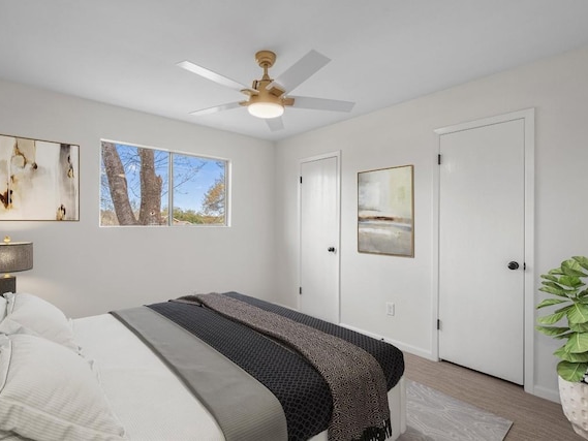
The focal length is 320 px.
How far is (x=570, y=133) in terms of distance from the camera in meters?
2.42

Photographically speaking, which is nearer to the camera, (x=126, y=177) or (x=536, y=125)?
(x=536, y=125)

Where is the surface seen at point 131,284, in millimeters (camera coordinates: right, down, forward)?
(-1826, 721, 3583)

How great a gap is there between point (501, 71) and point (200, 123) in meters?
3.21

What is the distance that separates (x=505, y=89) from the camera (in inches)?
107

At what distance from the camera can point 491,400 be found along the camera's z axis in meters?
2.47

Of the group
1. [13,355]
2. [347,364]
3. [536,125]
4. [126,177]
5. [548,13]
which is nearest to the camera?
[13,355]

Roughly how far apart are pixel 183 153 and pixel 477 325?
3709 mm

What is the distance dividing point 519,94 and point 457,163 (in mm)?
692

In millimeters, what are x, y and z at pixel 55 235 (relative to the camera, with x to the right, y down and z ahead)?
(-2337, 152, 3100)

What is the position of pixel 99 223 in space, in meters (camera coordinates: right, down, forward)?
(-2.10, 0.03, 3.44)

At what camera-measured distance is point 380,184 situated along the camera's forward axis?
11.8 feet

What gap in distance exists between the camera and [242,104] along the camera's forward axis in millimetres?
2236

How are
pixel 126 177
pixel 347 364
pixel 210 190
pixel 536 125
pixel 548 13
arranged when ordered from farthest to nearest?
pixel 210 190
pixel 126 177
pixel 536 125
pixel 548 13
pixel 347 364

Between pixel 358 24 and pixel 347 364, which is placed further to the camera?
pixel 358 24

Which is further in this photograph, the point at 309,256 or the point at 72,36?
the point at 309,256

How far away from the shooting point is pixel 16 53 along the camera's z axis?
239 cm

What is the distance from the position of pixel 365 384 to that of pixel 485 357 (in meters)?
1.83

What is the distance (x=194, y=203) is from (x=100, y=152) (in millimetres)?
1249

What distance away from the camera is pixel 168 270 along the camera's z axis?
12.7ft

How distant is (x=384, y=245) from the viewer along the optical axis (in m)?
3.56

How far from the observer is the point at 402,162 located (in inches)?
135

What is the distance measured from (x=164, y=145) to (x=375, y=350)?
3.30 m
